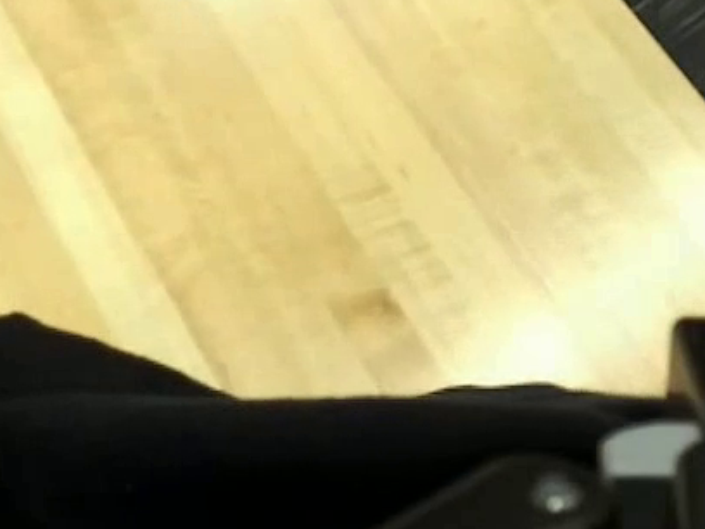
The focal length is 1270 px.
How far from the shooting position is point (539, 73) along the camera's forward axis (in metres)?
0.594

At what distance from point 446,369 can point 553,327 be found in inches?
1.95

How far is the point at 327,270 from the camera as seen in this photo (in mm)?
535

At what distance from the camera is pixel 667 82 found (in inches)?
23.27

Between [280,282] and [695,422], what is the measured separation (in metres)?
0.396

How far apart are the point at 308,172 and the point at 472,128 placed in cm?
7.8

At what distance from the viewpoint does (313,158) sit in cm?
56.4

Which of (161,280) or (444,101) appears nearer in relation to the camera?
(161,280)

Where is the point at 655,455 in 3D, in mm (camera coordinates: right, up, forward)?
(33, -21, 134)

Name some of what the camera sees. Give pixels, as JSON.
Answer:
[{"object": "black t-shirt", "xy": [101, 483]}]

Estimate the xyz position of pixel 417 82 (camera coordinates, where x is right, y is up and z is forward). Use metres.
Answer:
(0.031, 0.085, 0.588)

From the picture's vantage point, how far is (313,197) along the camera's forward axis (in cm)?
55.3

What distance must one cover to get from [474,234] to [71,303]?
16.7 centimetres

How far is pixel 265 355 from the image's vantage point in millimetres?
513

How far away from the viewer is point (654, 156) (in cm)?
57.0

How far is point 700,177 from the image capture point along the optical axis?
22.19 inches
